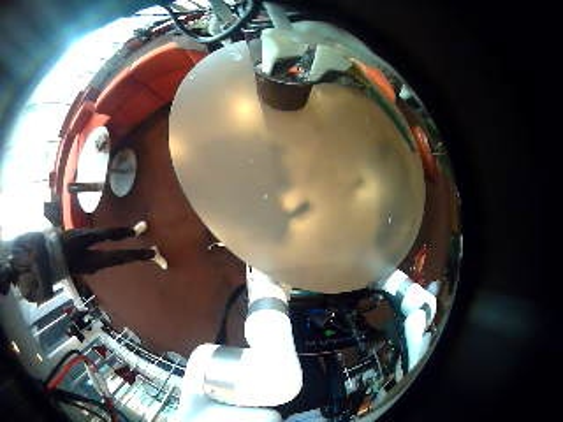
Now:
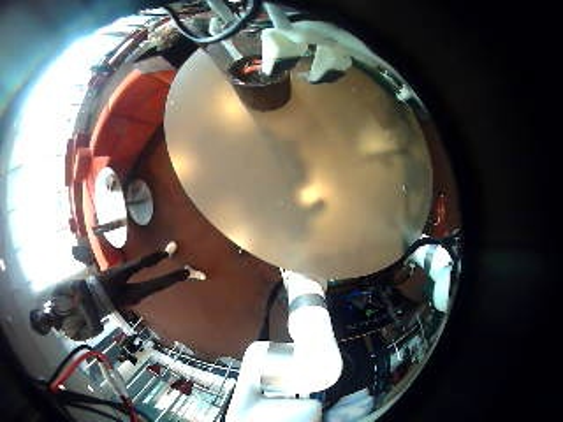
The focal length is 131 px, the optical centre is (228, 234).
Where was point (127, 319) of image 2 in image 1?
[80, 291]
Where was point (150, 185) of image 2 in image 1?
[138, 157]
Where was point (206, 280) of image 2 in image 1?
[167, 269]
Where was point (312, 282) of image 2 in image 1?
[277, 287]
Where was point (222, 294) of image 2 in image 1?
[181, 287]
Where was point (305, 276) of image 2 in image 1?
[271, 280]
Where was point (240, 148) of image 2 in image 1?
[241, 136]
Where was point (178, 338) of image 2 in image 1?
[128, 323]
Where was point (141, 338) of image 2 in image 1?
[91, 316]
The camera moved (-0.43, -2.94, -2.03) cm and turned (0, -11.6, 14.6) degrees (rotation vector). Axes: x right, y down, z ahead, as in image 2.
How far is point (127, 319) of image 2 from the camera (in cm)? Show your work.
Same point in image 1: (80, 291)
Lens distortion: too large to triangulate
Estimated depth ≈ 318.9 cm
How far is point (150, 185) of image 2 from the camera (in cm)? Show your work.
Same point in image 1: (138, 157)
Lens distortion: too large to triangulate
Estimated depth ≈ 138.0 cm
